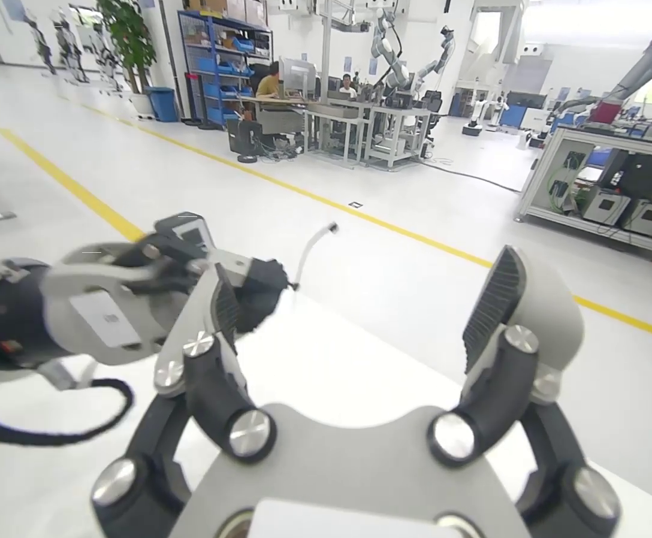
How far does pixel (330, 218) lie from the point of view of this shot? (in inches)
~93.9 inches.
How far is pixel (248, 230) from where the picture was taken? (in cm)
~213.4 centimetres.
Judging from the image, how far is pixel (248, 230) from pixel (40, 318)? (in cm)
~204.2 centimetres.
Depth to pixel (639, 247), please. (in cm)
~221.0 centimetres.
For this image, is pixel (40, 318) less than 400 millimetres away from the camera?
Yes.
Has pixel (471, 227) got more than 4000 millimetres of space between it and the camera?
No.
